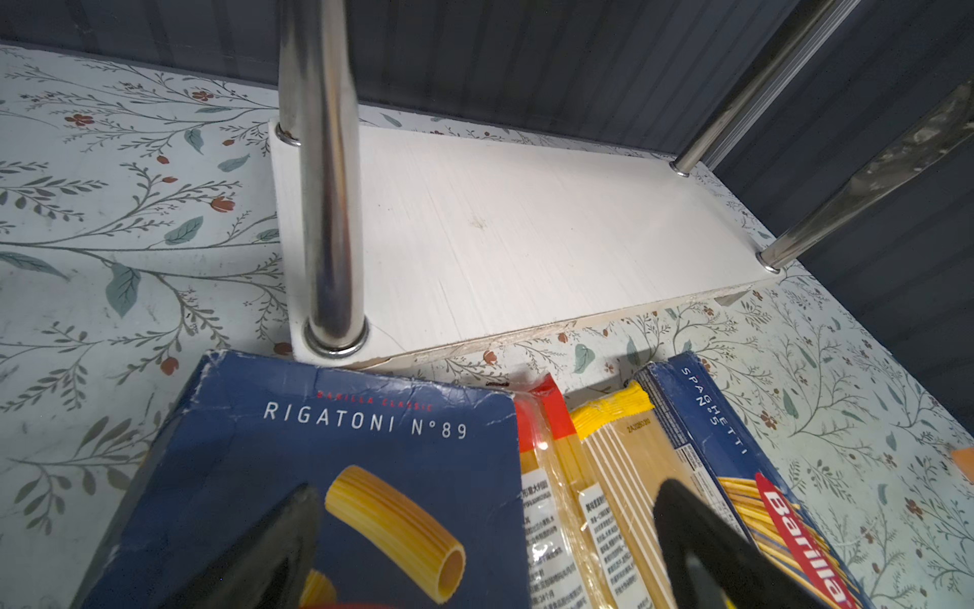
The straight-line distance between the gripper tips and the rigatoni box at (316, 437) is 86 millimetres.
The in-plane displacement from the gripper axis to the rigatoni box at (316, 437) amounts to 70 millimetres to the left and 23 millimetres down.
